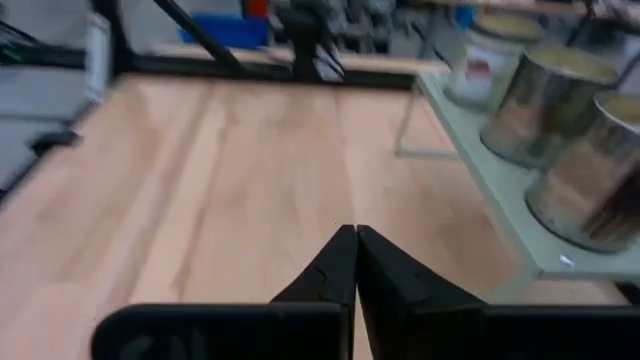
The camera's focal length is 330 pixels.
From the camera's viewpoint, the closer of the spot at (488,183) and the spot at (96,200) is the spot at (488,183).
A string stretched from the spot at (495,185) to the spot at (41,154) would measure 56.2 cm.
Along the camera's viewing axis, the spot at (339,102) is 63.5 cm out.
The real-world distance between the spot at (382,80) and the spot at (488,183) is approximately 46.9 cm.
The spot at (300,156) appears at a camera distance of 49.6 cm.
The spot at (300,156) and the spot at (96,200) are 27.1 cm apart.
